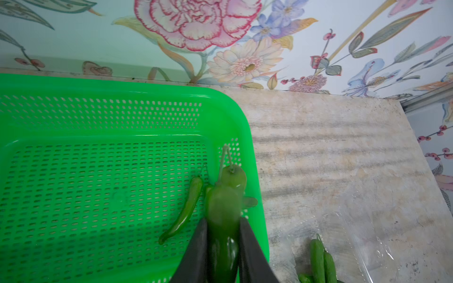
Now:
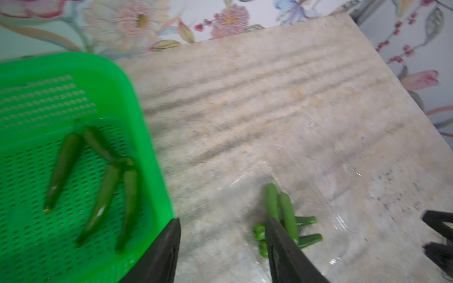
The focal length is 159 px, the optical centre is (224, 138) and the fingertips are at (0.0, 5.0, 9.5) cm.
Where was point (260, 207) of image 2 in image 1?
[303, 258]
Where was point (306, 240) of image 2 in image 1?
out of view
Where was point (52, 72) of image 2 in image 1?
[193, 99]
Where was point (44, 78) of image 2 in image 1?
[185, 101]
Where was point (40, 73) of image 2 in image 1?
[185, 98]
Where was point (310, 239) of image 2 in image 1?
out of view
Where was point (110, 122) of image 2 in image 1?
[199, 139]
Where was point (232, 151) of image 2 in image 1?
[288, 198]
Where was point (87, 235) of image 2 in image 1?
[168, 236]
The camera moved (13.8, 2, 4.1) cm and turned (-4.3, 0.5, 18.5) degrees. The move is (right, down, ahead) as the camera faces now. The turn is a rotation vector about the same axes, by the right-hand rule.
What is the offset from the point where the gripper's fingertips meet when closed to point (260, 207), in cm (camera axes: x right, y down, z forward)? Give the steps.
In image 1: (303, 258)
Lens distortion: small
Corrected for the turn = (303, 258) rotated by (4.3, -0.5, -18.5) degrees = (328, 211)
Disparity in x = 328 − 260 = 68 px
Pixels from centre = 328 − 224 = 104 px
Depth = (focal length × move right − pixels from centre × move ahead) ÷ disparity = (159 × 13.8 − 104 × 4.1) ÷ 68 = (2194.2 − 426.4) ÷ 68 = 1767.8 ÷ 68 = 26.0 cm
Right of the camera ≈ 5.9 cm
Down from the camera ≈ 10.7 cm
From the fingertips = (right, down, depth) − fingertips = (5.9, 10.7, 26.0) − (0.0, 5.0, 9.5) = (5.9, 5.7, 16.5) cm
Between the fingers? no
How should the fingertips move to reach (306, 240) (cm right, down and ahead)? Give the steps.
In image 1: out of view, so can't triangulate
Estimated depth ≈ 24.0 cm
Right of the camera ≈ 12.4 cm
Down from the camera ≈ 14.5 cm
From the fingertips = (right, down, depth) − fingertips = (12.4, 14.5, 24.0) − (0.0, 5.0, 9.5) = (12.4, 9.5, 14.5) cm
Between the fingers? no
